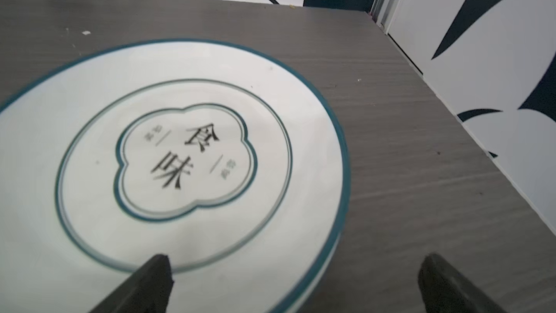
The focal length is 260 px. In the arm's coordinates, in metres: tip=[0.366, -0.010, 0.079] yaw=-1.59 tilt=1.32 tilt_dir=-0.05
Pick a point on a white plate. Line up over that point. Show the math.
White plate: pixel (173, 148)
Going straight down, the gripper lands at: (296, 284)
Offset right in the image ≈ -0.078 m
Offset up in the image ≈ 0.075 m
Image right, in the arm's axes = (cos(yaw), sin(yaw)) = (cos(-1.59), sin(-1.59)) = (-0.019, -1.000)
Image up, in the arm's axes = (-sin(yaw), cos(yaw)) = (1.000, -0.019)
Move = offset right × image right + offset up × image up = -0.078 × (-0.019, -1.000) + 0.075 × (1.000, -0.019) = (0.076, 0.077) m
New position = tip + move = (0.366, -0.010) + (0.076, 0.077) = (0.442, 0.067) m
Distance to move = √(0.076² + 0.077²) = 0.108 m
Lined up to begin with (within 0.02 m)? 0.108 ≥ 0.02, so no
